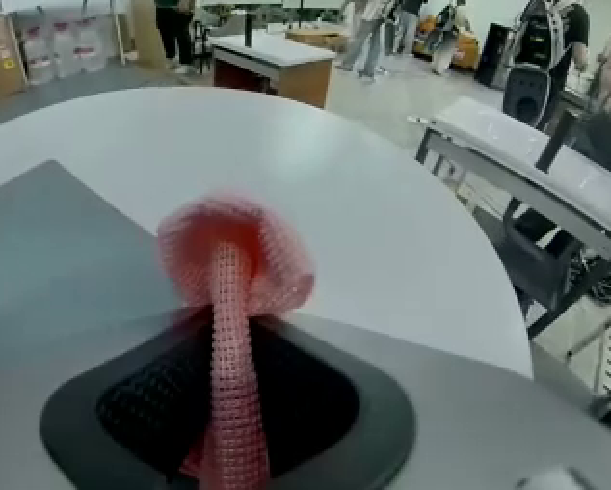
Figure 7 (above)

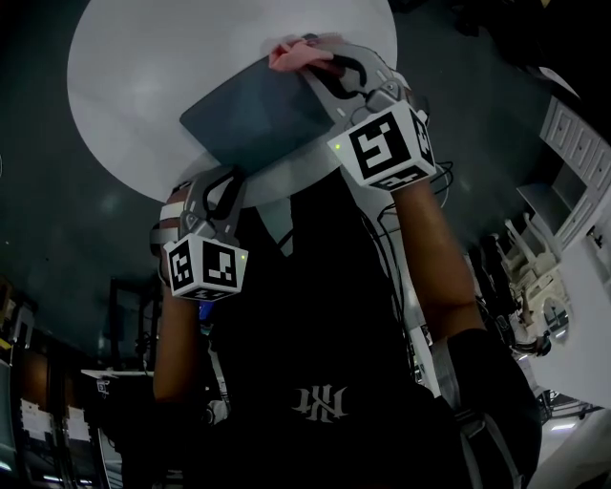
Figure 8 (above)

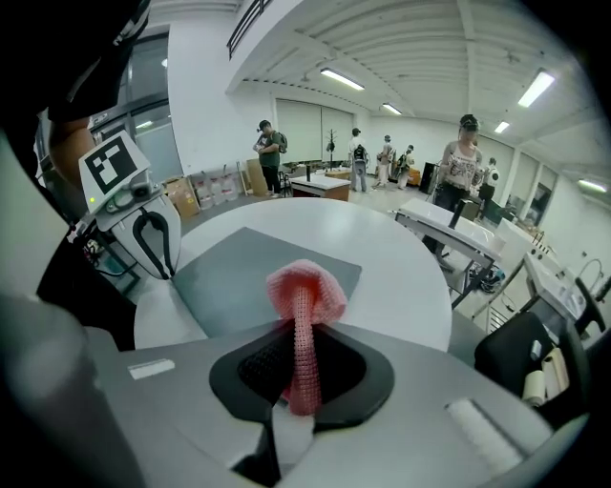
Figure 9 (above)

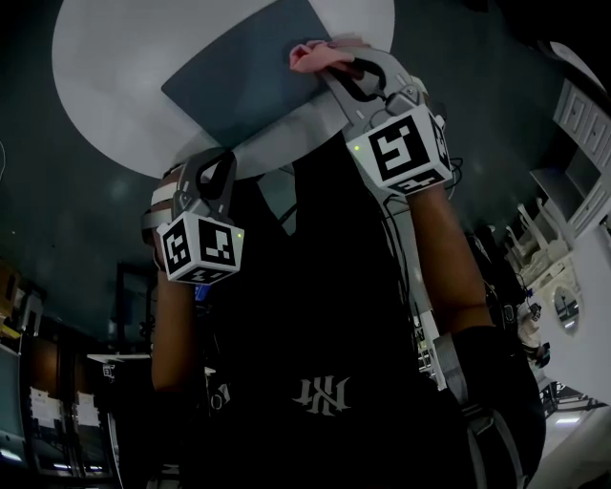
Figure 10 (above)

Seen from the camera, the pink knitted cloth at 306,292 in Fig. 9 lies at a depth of 10cm.
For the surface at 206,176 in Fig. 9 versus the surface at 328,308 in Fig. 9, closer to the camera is the surface at 328,308 in Fig. 9.
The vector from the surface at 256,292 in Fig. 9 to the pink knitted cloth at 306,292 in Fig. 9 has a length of 7cm.
